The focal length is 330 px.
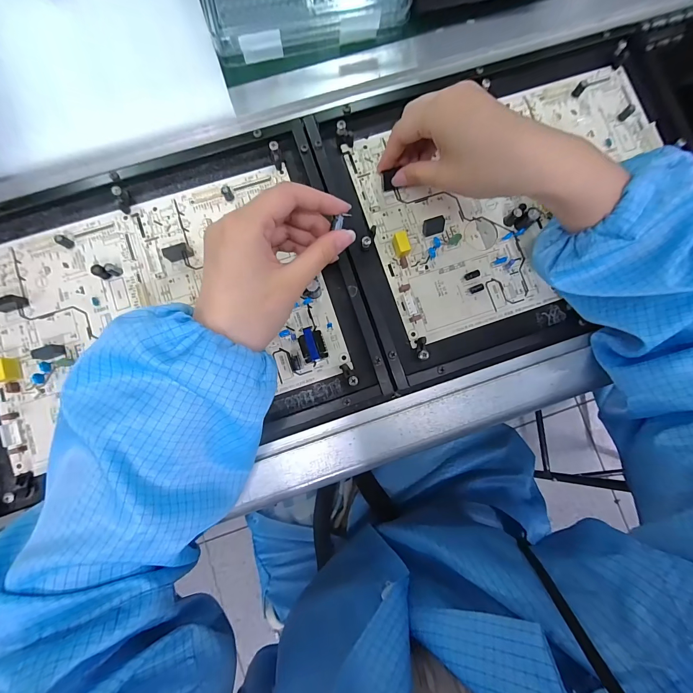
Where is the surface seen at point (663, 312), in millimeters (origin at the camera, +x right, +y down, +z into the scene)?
(213, -23, 222)

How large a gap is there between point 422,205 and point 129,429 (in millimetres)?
287

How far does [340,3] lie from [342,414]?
359 millimetres

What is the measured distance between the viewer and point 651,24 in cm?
33.3

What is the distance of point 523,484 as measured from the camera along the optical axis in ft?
1.395

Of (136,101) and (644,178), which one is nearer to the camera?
(644,178)

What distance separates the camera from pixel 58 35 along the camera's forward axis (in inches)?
11.03

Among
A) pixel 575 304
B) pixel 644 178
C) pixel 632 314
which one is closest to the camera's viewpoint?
pixel 644 178

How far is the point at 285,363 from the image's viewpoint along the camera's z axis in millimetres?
288

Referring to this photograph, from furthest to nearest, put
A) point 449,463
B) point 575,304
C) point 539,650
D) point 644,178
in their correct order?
point 449,463 > point 575,304 > point 644,178 > point 539,650

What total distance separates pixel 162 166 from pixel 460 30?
1.008 ft

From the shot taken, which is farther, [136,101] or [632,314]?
[136,101]

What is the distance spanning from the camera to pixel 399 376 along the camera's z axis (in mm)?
281

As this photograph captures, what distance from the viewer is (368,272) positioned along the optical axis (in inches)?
11.58

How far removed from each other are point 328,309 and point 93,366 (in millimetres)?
171

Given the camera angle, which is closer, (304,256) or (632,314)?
(304,256)

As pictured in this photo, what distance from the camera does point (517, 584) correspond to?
19.5cm

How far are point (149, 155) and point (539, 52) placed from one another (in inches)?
14.86

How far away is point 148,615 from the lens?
202 mm

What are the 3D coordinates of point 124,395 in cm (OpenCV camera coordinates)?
(-12.6, 2.8, 18.8)

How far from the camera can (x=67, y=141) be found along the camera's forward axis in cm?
28.6

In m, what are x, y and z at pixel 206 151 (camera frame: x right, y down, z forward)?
(-0.128, -0.178, 0.303)

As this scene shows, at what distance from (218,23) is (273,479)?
38.8cm
